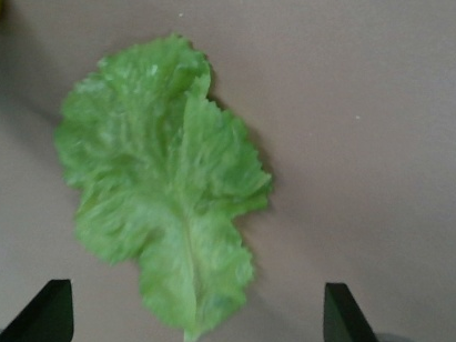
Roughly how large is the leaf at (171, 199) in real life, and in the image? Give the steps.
Real size ≈ 15.2 cm
Opposite edges: (96, 69), (236, 310)
Size in pixels = √((236 - 96)² + (310 - 69)²) = 279 px
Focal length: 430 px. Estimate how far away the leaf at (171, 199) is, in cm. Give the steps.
Depth = focal length × real size / size in pixels = 430 × 15.2 / 279 = 23.4 cm
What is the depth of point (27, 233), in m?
0.270
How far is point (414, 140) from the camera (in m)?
0.202
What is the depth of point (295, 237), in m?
0.226
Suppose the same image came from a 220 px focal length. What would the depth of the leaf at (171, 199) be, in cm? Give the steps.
Depth = focal length × real size / size in pixels = 220 × 15.2 / 279 = 12.0 cm
